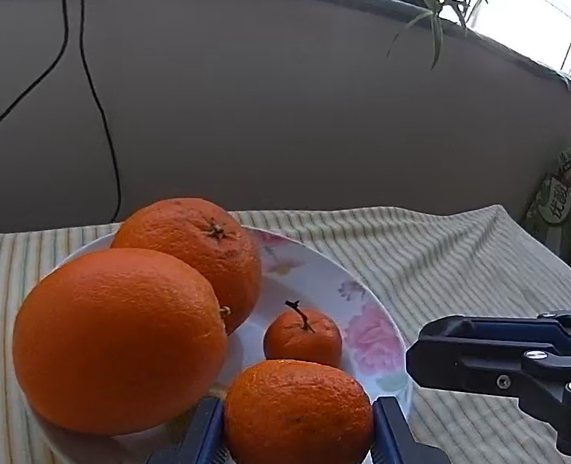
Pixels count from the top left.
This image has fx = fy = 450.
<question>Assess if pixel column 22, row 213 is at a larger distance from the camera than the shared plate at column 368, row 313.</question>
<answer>Yes</answer>
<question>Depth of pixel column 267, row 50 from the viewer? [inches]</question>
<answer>18.6 inches</answer>
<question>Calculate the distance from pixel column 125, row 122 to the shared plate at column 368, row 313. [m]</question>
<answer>0.352 metres</answer>
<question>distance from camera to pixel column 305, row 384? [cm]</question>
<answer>10.2 centimetres</answer>
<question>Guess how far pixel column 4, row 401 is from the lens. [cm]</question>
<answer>16.5 centimetres</answer>
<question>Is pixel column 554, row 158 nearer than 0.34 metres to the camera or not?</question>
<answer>No</answer>
